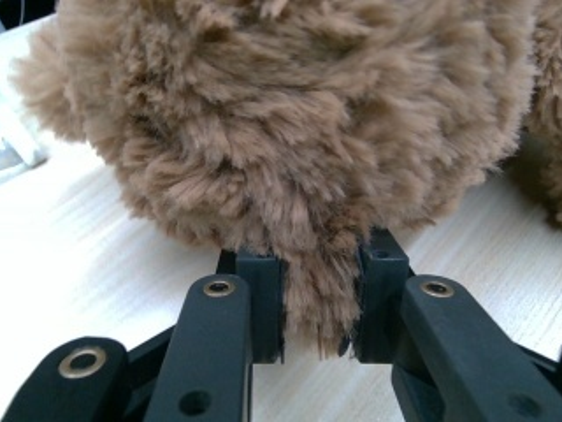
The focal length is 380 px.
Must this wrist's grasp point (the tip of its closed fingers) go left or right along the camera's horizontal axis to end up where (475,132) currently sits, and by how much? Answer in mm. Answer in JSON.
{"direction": "right", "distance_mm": 36}

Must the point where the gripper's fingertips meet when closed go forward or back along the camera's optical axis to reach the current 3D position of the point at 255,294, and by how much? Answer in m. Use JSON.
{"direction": "back", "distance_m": 0.031}

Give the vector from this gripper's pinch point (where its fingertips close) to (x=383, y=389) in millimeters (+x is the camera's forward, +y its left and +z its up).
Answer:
(13, -27, -52)

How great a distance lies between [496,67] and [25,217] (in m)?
0.207

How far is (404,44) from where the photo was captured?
0.248 ft

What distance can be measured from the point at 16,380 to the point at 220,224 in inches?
4.43

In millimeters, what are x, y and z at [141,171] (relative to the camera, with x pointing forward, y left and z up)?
(86, 32, 9)

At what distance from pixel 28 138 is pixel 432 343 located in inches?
9.20

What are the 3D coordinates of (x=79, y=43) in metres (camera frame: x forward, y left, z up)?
(0.078, 0.042, 0.035)

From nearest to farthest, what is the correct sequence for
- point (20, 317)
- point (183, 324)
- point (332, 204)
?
1. point (183, 324)
2. point (332, 204)
3. point (20, 317)

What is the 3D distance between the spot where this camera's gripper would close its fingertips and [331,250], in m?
0.028

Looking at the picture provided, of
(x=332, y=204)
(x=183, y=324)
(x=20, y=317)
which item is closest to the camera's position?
(x=183, y=324)

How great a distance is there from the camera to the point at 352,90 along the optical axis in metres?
0.076

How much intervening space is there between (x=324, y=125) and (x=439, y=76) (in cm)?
2.7

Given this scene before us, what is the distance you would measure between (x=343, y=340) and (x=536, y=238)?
11.8 cm

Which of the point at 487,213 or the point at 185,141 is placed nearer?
the point at 185,141

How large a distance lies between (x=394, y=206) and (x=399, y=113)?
21mm

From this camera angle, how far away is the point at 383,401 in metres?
0.124

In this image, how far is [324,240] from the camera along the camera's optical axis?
0.282ft

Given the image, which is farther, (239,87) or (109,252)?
(109,252)

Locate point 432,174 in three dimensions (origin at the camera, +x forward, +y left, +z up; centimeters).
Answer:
(8.9, -3.5, 0.8)

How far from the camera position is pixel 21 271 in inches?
6.56

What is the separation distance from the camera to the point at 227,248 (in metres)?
0.090

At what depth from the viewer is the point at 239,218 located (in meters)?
0.084

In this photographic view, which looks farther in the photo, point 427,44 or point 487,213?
point 487,213

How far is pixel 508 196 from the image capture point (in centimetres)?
17.5

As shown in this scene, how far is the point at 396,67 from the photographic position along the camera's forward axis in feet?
0.248
